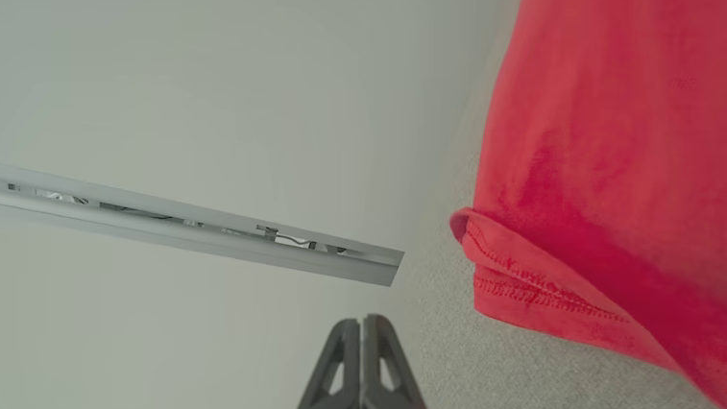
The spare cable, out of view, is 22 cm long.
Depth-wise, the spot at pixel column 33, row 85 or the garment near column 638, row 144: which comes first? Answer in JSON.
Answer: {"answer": "garment near column 638, row 144"}
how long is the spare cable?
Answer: The spare cable is 22 cm long.
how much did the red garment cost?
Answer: Can't tell from the photo.
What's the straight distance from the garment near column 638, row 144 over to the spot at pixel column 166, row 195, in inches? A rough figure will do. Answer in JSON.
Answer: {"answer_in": 28}
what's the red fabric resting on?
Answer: It's lying on a light grey, speckled surface.
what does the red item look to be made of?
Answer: It looks like soft, stretchy fabric, probably a jersey knit.
